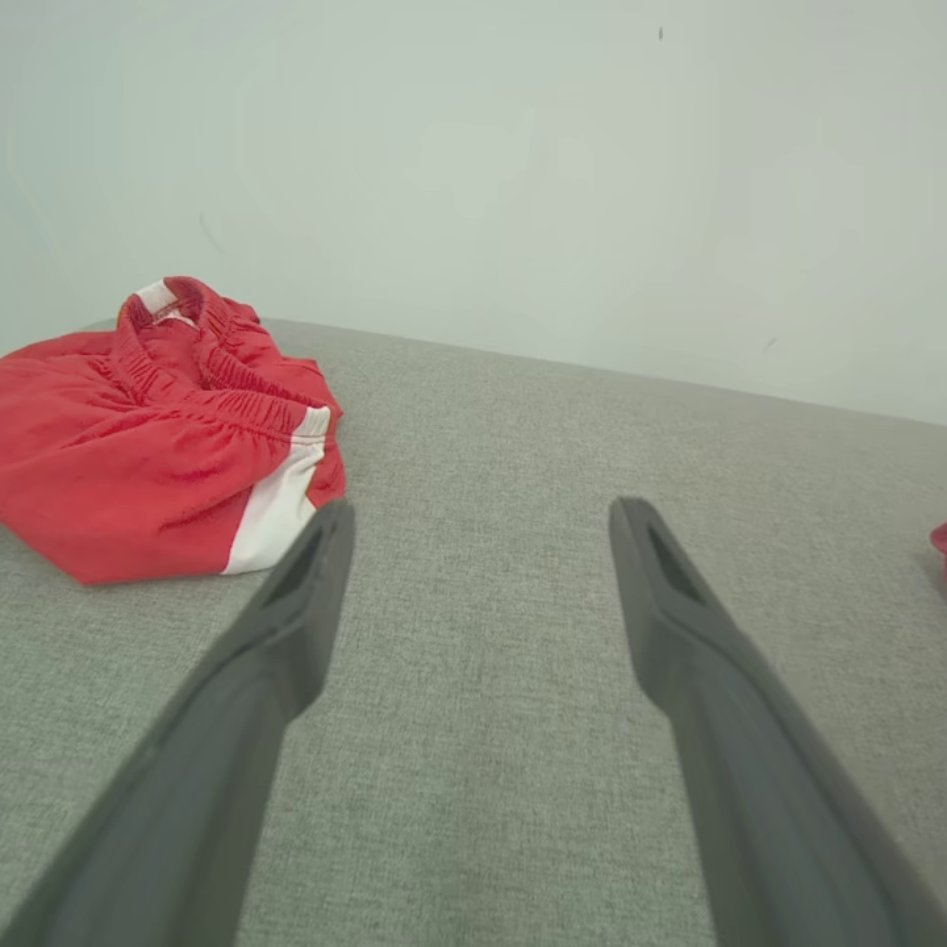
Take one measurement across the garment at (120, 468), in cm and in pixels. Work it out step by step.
Physical size ≈ 15.8 cm
Opposite edges: (6, 525), (319, 372)
Size in the image = √((319 − 6)² + (525 − 372)²) = 348 px
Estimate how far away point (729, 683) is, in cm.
7.3
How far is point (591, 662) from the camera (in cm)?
23.1
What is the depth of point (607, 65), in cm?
53.2
